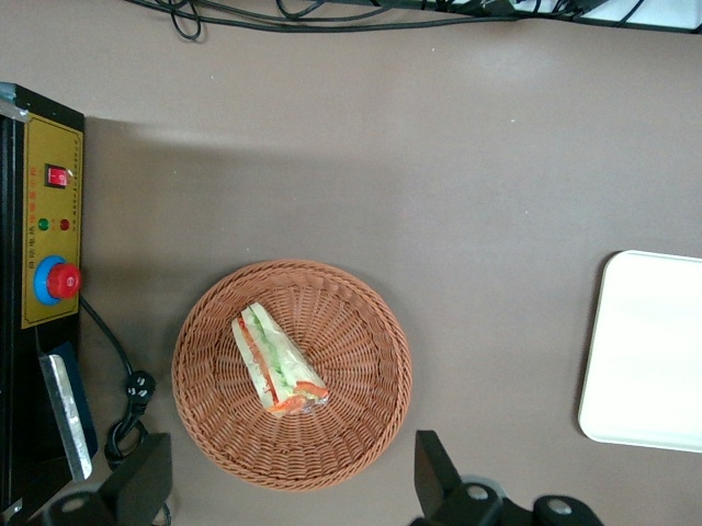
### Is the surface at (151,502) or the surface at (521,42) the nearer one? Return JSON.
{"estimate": "surface at (151,502)"}

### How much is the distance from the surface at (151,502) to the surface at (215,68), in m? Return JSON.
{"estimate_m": 0.541}

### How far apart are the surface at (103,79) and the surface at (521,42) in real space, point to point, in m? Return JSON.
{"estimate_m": 0.538}

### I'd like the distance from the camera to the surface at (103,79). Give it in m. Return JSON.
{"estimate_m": 0.542}

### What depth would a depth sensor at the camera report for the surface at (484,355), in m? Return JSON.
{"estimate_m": 0.575}

